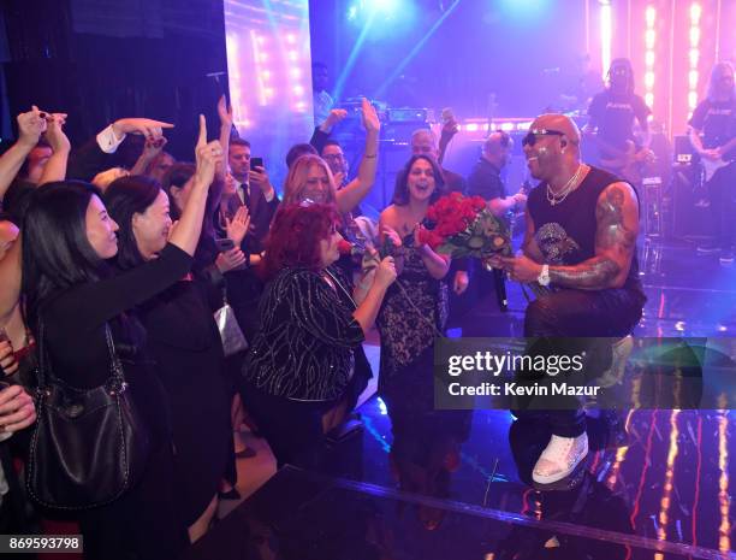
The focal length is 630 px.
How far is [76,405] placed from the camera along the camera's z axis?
214cm

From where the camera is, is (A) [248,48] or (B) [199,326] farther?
(A) [248,48]

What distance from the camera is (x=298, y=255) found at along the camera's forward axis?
3.29 m

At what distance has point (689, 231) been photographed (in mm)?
10430

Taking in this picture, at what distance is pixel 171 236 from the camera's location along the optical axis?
234 centimetres

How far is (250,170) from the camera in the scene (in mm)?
5113

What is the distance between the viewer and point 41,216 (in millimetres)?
2172

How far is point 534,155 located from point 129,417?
2685 mm

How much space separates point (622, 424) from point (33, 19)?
205 inches

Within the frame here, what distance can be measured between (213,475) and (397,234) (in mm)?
2064

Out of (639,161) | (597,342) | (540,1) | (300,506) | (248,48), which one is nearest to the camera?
(300,506)

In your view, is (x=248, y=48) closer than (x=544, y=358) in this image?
No

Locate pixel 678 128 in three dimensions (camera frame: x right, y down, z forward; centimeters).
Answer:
(776, -378, 1560)

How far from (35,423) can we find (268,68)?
20.2 feet

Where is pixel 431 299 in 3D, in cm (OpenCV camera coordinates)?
(45, 14, 446)

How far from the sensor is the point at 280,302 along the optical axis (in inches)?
127

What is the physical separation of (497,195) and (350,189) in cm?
242

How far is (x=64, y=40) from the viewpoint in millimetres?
4883

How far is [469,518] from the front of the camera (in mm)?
2994

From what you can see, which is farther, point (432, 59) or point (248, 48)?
point (432, 59)

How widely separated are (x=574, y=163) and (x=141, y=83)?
365cm

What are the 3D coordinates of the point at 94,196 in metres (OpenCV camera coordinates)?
(-1.00, -0.30, 2.29)

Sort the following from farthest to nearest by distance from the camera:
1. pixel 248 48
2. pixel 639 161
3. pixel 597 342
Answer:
pixel 639 161, pixel 248 48, pixel 597 342
